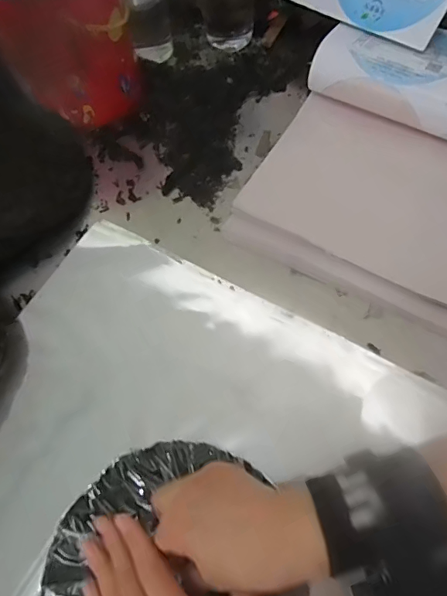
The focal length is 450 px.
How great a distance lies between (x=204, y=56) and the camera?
0.652m

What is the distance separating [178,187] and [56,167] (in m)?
0.151

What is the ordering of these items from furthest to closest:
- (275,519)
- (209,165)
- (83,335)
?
1. (209,165)
2. (83,335)
3. (275,519)

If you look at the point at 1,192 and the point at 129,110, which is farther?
the point at 129,110

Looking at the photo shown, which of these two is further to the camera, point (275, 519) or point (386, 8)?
point (386, 8)

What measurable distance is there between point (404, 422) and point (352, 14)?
50.3 cm

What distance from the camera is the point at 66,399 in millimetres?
474

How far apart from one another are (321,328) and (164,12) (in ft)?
1.633

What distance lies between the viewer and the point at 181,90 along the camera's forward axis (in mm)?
621

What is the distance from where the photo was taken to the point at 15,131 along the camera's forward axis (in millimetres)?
553

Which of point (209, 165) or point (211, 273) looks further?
point (209, 165)

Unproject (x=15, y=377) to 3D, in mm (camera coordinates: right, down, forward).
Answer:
(-211, 80, 468)

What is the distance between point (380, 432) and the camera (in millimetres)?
428

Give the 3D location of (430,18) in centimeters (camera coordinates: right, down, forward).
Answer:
(25.1, -33.8, 50.9)

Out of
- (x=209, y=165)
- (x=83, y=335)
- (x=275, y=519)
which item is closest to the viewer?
(x=275, y=519)

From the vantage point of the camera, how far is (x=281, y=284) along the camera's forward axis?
0.493 metres

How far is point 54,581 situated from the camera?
0.363 metres

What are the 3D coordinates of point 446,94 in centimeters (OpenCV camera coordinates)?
(26.1, -23.8, 49.8)

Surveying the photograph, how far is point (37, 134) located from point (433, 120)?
492 mm

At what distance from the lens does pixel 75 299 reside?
1.625 ft

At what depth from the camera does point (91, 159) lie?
0.585 metres

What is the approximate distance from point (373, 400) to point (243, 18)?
61.4 centimetres

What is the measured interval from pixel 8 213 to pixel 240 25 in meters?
0.476
